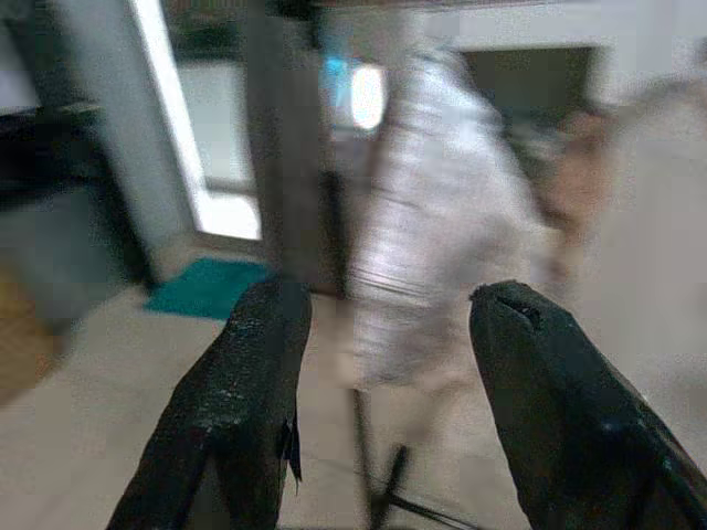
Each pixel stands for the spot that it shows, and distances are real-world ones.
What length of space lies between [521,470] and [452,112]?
280mm

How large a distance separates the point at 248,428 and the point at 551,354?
1.82 inches

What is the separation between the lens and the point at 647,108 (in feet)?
1.254

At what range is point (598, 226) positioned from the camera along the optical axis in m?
0.451

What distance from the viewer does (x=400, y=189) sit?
32.6 cm

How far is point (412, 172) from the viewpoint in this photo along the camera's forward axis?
0.321 m

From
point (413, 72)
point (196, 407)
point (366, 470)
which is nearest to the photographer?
point (196, 407)

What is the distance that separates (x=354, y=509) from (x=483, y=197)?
2.528 ft

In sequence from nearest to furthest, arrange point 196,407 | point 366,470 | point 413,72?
1. point 196,407
2. point 413,72
3. point 366,470

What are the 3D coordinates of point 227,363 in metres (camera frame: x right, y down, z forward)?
(-0.020, 0.015, 0.066)

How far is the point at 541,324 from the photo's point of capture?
0.249ft

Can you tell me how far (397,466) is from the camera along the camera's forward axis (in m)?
0.907

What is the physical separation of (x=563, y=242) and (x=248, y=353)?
49.2 cm

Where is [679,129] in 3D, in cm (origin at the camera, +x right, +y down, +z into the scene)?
(25.3, -10.9, 35.6)

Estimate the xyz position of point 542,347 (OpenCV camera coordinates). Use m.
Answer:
(0.029, 0.013, 0.071)

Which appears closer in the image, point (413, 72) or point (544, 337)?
point (544, 337)

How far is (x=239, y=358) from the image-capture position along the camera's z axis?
0.067 metres

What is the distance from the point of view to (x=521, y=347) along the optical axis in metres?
0.076

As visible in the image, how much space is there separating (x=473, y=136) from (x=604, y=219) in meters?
0.215

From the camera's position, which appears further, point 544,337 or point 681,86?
point 681,86

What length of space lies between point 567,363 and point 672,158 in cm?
38.7

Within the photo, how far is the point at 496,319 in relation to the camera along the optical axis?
8.7cm

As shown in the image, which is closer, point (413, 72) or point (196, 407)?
point (196, 407)
